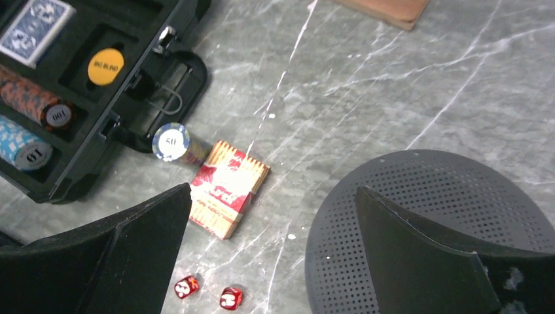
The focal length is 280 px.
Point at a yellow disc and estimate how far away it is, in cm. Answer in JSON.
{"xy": [107, 62], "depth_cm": 34.8}
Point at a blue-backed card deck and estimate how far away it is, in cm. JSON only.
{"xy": [39, 22], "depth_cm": 35.2}
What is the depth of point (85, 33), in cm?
34.7
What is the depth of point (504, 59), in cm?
32.5
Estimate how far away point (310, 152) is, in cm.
32.8
